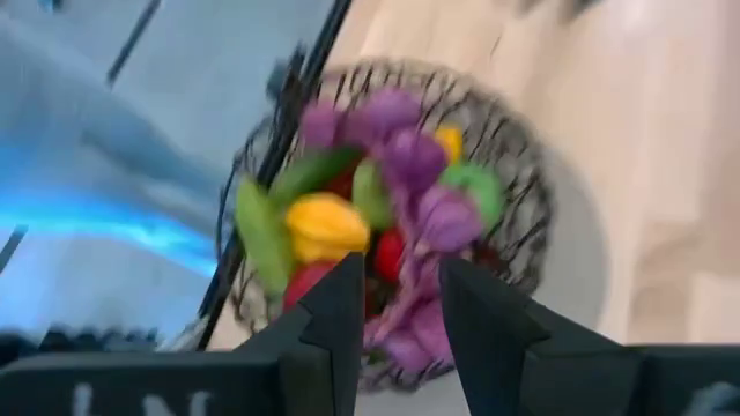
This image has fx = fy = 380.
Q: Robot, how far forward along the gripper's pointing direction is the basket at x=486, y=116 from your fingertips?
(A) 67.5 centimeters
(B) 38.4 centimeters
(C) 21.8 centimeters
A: B
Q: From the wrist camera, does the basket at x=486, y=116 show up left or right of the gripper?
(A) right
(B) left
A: A
